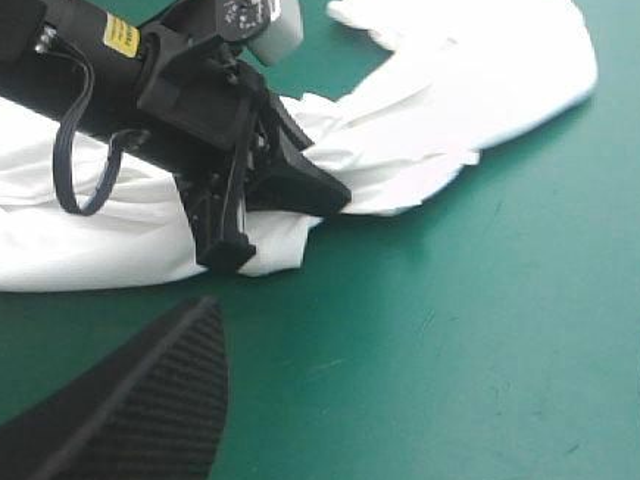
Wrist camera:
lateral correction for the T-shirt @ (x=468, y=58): right
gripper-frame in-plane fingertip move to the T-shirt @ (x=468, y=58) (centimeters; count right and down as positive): (3, 4)
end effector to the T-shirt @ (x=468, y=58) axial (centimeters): 41
